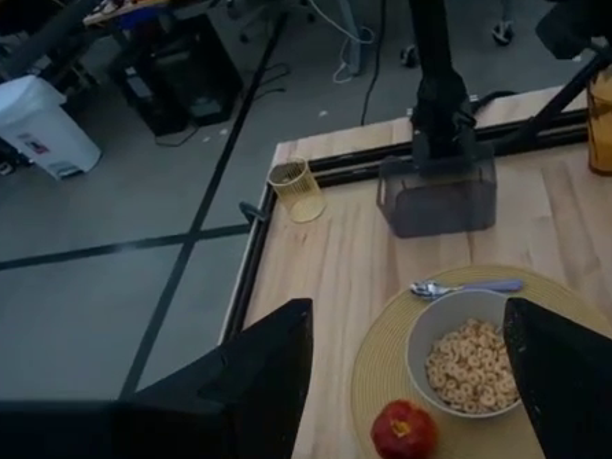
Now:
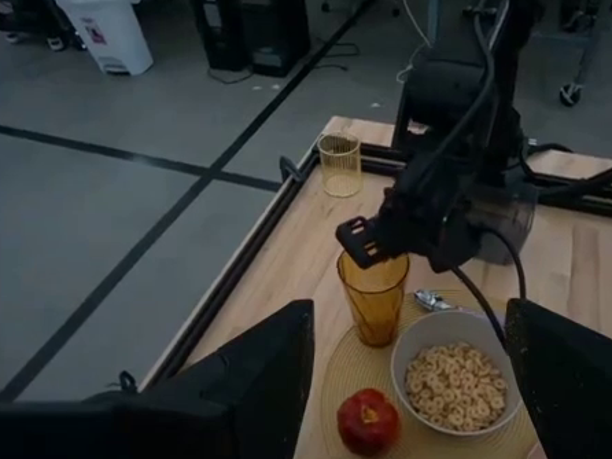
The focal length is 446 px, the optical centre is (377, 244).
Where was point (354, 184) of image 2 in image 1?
[318, 203]
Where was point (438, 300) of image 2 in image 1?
[435, 286]
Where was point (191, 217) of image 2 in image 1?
[188, 285]
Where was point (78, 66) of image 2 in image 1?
[32, 182]
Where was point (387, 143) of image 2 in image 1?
[337, 151]
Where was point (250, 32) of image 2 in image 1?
[180, 89]
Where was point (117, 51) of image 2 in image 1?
[63, 154]
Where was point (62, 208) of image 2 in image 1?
[65, 322]
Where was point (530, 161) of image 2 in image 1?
[478, 117]
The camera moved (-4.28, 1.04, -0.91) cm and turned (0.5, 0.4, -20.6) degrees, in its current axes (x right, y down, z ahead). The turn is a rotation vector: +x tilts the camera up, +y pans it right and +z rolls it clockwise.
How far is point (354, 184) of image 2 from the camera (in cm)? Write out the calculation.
In image 1: (318, 203)
Lens distortion: small
Corrected for the turn = (318, 203) rotated by (-0.5, -0.4, 20.6) degrees = (332, 188)
Shift in x = 332 - 354 = -22 px
Pixels from centre = 332 - 377 = -45 px
Depth = (focal length * move right - pixels from centre * move ahead) / shift = (446 * (-4.28) - (-45) * (-0.91)) / (-22) = (-1908.88 - 40.95) / (-22) = -1949.83 / (-22) = 88.6 cm
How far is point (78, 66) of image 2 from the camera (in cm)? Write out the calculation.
In image 1: (32, 182)
Lens distortion: small
Corrected for the turn = (32, 182) rotated by (-0.5, -0.4, 20.6) degrees = (71, 67)
Shift in x = 71 - 78 = -7 px, too small to triangulate
Depth ≈ 331.7 cm
